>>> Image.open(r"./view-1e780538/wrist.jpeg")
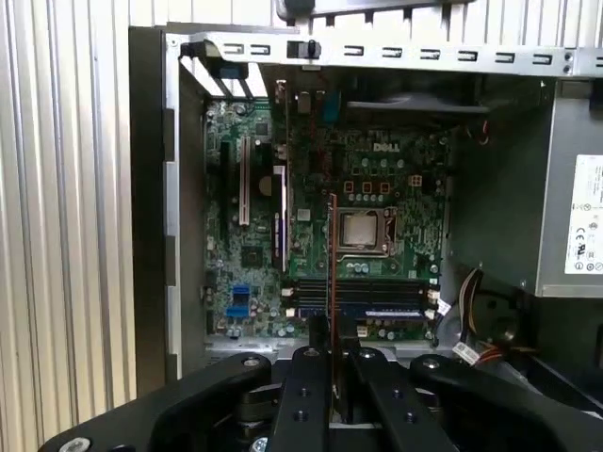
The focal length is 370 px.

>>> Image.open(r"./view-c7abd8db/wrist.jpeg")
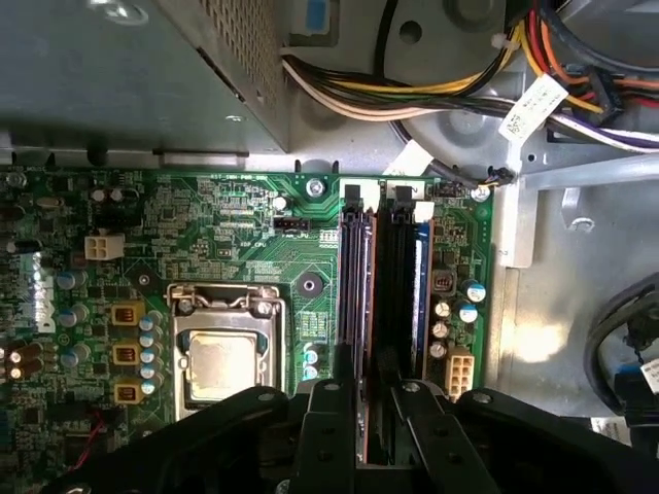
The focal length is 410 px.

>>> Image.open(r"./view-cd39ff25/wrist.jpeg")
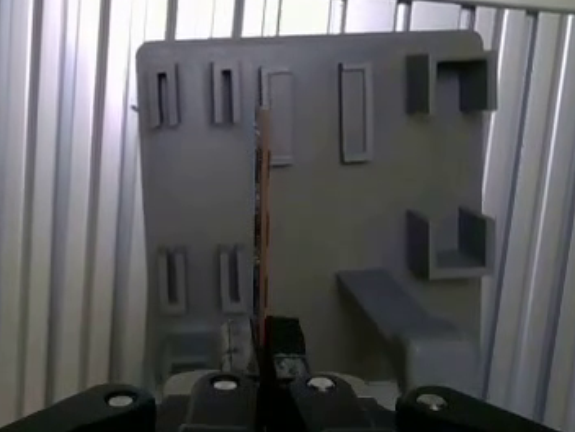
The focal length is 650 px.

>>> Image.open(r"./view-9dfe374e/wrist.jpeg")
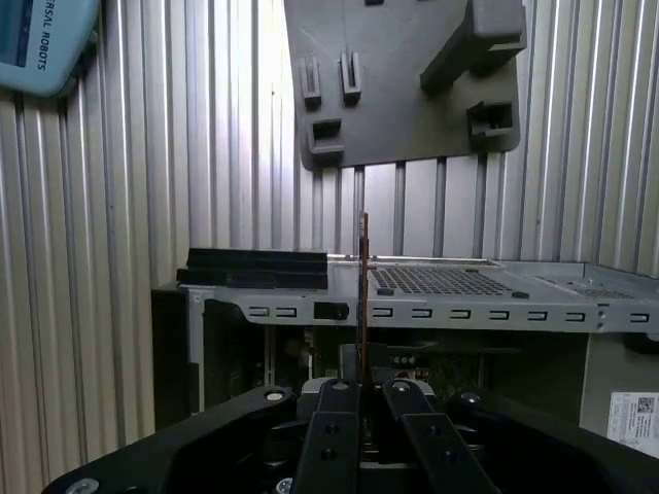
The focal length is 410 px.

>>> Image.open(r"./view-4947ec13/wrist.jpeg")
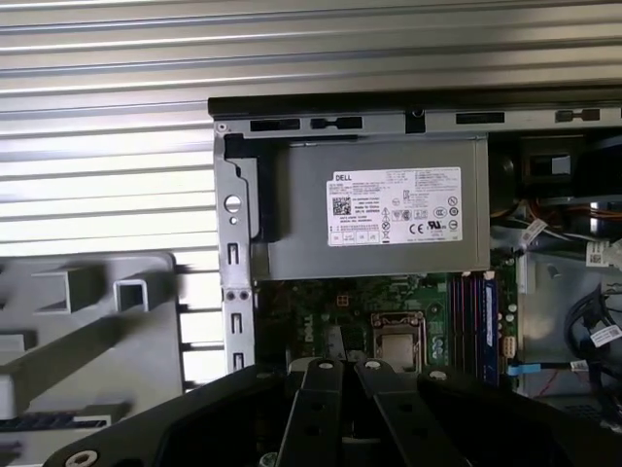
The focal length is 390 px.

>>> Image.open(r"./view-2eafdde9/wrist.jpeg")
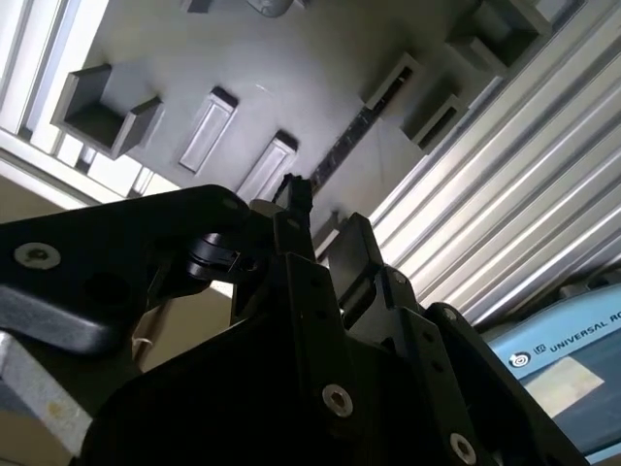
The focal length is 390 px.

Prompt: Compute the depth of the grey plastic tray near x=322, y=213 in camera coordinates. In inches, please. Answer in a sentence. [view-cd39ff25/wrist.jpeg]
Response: The range from the camera to the grey plastic tray near x=322, y=213 is 15.7 inches.

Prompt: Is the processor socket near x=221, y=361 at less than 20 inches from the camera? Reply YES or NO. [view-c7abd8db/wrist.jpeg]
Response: YES.

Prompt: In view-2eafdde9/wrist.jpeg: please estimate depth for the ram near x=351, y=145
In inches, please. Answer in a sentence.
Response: The distance from the camera to the ram near x=351, y=145 is 10.0 inches.

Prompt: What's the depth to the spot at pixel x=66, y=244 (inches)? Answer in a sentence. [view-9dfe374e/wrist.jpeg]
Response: The z-distance from the camera to the spot at pixel x=66, y=244 is 15.2 inches.

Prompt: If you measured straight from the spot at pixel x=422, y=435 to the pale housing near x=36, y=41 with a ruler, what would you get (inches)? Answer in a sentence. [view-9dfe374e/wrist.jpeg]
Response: A straight line from the spot at pixel x=422, y=435 to the pale housing near x=36, y=41 would be 16.3 inches long.

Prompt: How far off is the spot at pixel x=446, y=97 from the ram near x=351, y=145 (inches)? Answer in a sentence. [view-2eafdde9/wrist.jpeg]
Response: The estimated distance from the spot at pixel x=446, y=97 to the ram near x=351, y=145 is 2.6 inches.

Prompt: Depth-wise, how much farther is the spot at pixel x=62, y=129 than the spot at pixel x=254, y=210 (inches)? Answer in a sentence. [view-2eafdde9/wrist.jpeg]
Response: Measured from the camera, the spot at pixel x=62, y=129 sits behind the spot at pixel x=254, y=210 by 3.7 inches.

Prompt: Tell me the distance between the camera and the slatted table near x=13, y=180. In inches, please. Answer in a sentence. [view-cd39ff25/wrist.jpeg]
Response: From the lens, the slatted table near x=13, y=180 is about 14.8 inches away.

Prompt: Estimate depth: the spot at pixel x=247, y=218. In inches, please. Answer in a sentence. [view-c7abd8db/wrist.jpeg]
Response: The camera depth at the spot at pixel x=247, y=218 is 7.1 inches.

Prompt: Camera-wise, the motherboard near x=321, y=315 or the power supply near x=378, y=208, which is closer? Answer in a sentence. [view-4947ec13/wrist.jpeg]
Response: The motherboard near x=321, y=315 and the power supply near x=378, y=208 differ in depth, and the closer of them is the power supply.

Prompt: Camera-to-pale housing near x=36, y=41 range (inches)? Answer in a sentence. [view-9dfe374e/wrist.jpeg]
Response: The pale housing near x=36, y=41 is at a depth of 13.0 inches.

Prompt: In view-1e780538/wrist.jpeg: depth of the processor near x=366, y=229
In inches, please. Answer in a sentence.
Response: Along the camera's viewing axis, the processor near x=366, y=229 is 15.0 inches out.

